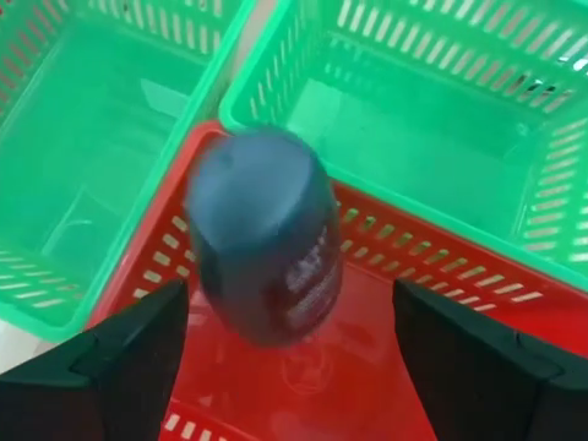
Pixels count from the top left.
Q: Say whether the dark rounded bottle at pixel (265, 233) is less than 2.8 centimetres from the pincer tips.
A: No
